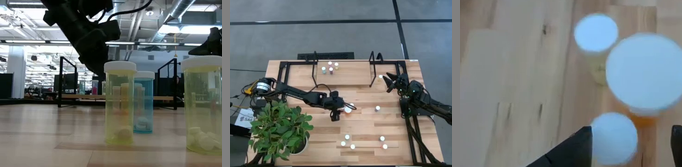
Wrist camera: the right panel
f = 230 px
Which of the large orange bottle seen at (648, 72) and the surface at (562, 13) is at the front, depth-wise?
the large orange bottle seen at (648, 72)
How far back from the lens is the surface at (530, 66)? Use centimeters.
20.8 centimeters
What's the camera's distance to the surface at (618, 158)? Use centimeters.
10.6 centimeters
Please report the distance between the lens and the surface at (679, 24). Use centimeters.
19.3 centimeters
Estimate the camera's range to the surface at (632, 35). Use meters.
0.199 meters
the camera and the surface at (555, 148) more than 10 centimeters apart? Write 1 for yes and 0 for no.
0
